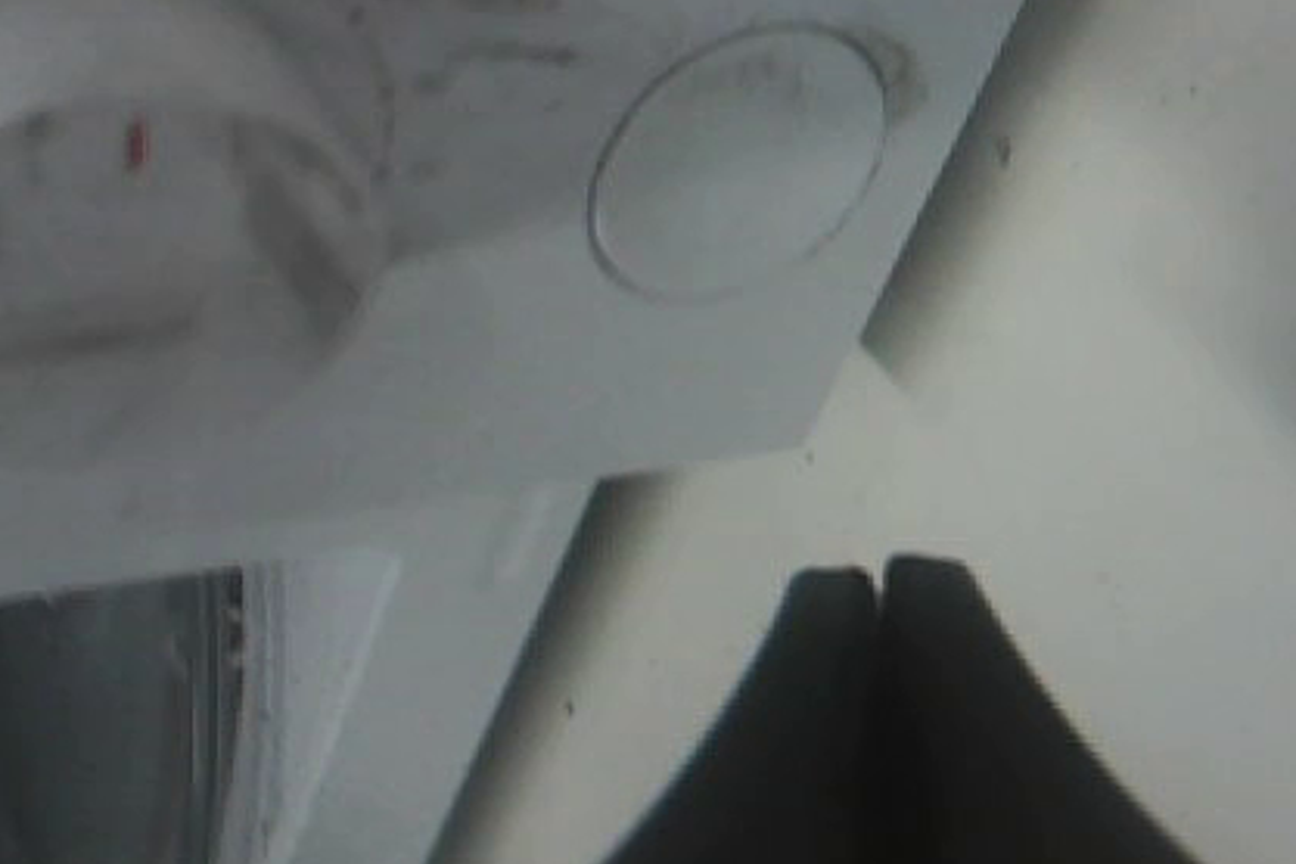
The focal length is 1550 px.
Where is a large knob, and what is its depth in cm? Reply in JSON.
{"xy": [60, 243], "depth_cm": 10.5}
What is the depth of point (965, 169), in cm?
20.1
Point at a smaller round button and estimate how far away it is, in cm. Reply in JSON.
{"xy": [738, 156], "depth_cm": 15.8}
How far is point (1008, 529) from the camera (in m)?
0.20
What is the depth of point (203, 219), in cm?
11.0
